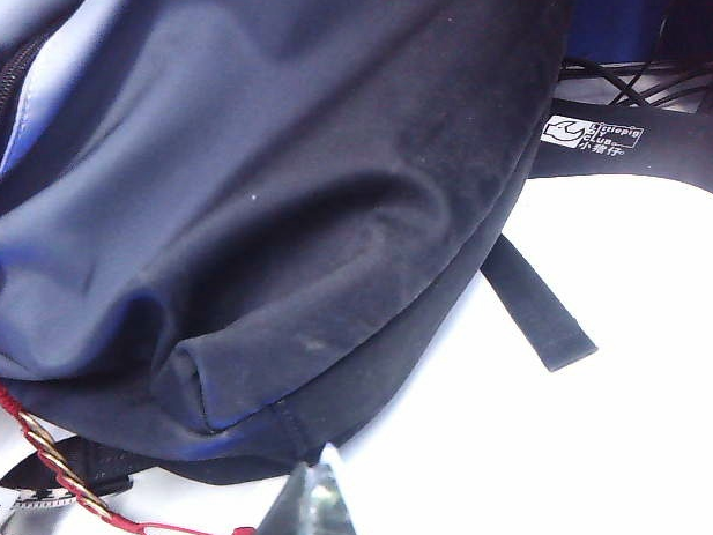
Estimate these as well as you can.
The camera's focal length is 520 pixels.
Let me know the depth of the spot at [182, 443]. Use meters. 0.183 meters
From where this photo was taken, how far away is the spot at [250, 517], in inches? 9.4 inches
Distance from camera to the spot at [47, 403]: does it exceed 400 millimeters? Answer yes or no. No
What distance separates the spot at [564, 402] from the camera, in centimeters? 25.4 centimeters
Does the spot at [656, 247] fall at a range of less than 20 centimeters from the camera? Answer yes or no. No
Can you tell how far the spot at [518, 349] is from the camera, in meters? 0.281 meters
